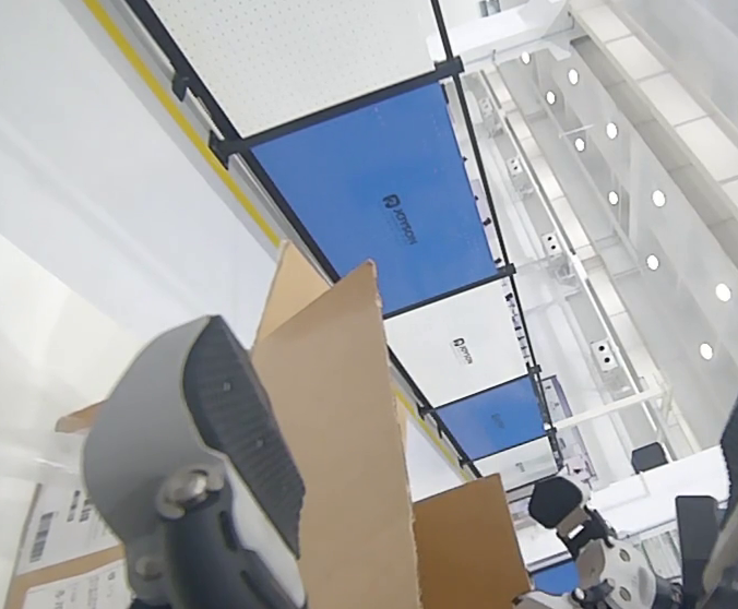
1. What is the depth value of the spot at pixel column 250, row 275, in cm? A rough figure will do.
250 centimetres
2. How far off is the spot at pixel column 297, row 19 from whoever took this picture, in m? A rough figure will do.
2.24 metres
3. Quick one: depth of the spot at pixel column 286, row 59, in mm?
2360 millimetres
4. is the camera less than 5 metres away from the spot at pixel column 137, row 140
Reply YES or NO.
YES
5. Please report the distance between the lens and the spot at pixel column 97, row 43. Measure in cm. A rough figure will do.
200 centimetres
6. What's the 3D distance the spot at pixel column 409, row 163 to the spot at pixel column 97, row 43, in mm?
1370 millimetres
